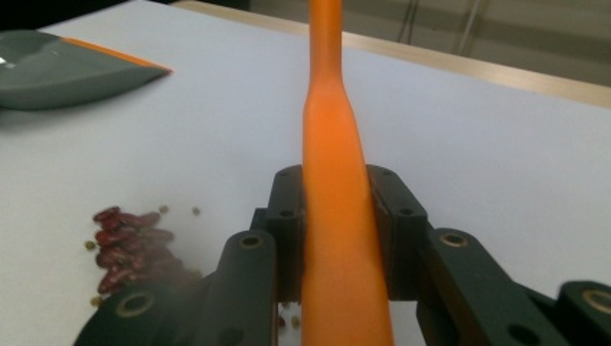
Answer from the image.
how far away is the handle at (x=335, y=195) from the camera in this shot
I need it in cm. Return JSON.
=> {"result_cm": 8.8}
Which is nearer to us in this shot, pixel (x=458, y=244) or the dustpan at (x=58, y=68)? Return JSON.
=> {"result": "pixel (x=458, y=244)"}
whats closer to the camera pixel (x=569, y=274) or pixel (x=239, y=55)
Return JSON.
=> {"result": "pixel (x=569, y=274)"}
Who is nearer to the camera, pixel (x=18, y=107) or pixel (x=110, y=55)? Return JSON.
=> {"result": "pixel (x=18, y=107)"}
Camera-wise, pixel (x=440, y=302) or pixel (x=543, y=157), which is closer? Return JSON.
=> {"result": "pixel (x=440, y=302)"}
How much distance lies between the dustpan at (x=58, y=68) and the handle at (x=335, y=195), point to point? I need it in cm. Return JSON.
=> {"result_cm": 38.6}
